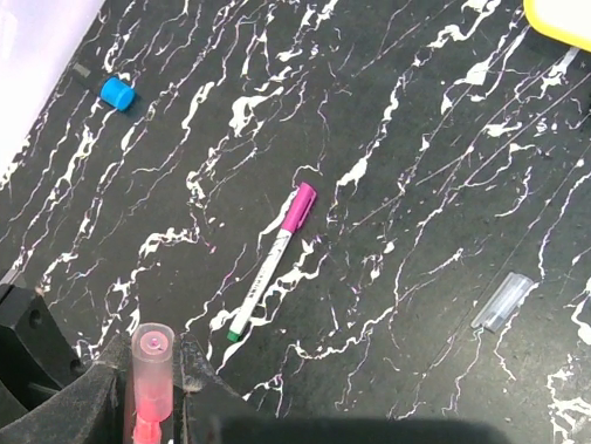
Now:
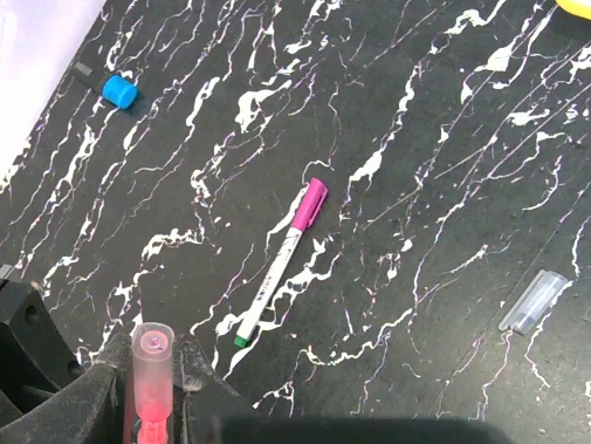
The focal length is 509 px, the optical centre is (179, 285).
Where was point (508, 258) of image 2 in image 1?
[481, 261]
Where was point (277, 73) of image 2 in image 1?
[270, 79]
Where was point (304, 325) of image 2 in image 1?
[293, 321]
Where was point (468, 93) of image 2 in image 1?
[448, 104]
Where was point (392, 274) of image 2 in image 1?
[375, 274]
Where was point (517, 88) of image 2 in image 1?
[493, 101]
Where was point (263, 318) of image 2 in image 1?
[255, 314]
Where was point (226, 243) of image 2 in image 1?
[220, 242]
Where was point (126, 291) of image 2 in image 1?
[124, 287]
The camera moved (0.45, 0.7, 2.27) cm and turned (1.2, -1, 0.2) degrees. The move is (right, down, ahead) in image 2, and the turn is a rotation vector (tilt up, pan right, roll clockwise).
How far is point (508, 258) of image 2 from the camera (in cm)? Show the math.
In image 1: (481, 261)
Lens distortion: small
With the camera's turn undone = (481, 261) rotated by (-1.2, 1, -0.2) degrees = (493, 270)
Parallax in x = 493 - 508 = -15 px
Pixels from centre = 493 - 179 = 314 px
Depth = (focal length × move right - pixels from centre × move ahead) / parallax = (509 × 0.45 - 314 × 2.27) / (-15) = (229.05 - 712.78) / (-15) = -483.73 / (-15) = 32.2 cm
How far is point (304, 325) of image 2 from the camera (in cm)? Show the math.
In image 1: (293, 321)
Lens distortion: small
With the camera's turn undone = (293, 321) rotated by (-1.2, 1, -0.2) degrees = (303, 331)
Parallax in y = 331 - 325 = 6 px, too small to triangulate
Depth ≈ 37.7 cm
